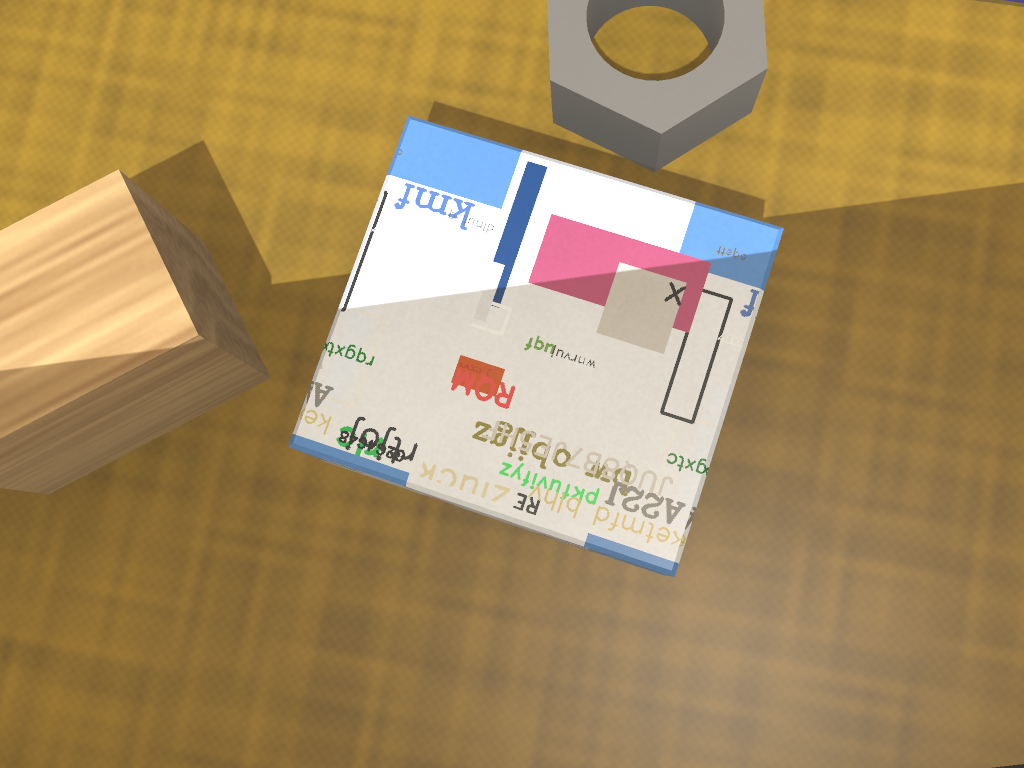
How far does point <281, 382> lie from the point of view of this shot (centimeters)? Estimated at 22.1 cm.
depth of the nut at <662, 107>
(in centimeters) Maybe 20.3 cm.
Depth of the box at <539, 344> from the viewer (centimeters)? Close to 18.8 cm.
